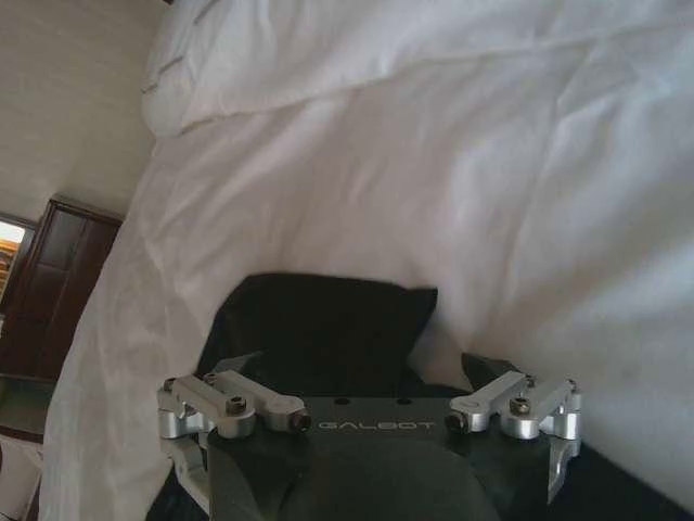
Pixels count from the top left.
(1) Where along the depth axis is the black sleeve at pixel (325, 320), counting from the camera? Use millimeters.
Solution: Its depth is about 279 mm.
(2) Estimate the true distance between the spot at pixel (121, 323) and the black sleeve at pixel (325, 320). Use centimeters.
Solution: I get 70.4 cm.
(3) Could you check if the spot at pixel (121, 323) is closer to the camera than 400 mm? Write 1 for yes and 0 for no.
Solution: 0
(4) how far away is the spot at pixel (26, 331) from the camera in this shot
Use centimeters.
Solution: Close to 262.0 cm.
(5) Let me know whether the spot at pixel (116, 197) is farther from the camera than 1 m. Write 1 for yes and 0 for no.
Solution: 1
